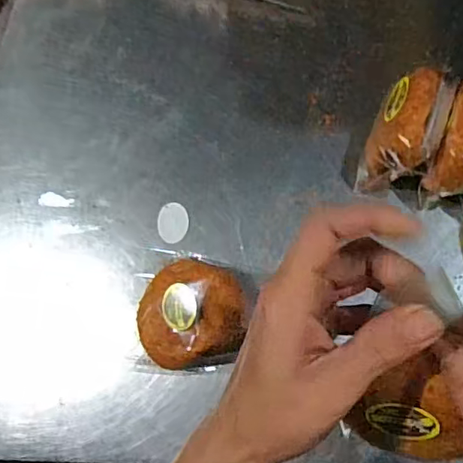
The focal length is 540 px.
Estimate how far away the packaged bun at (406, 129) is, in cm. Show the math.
Endpoints: (433, 67), (381, 190)
Actual span ≈ 11.7 cm
Span in pixels = √((433 - 381)² + (190 - 67)²) = 134 px
Distance = focal length · actual span / span in pixels = 540 · 11.7 / 134 = 47.1 cm
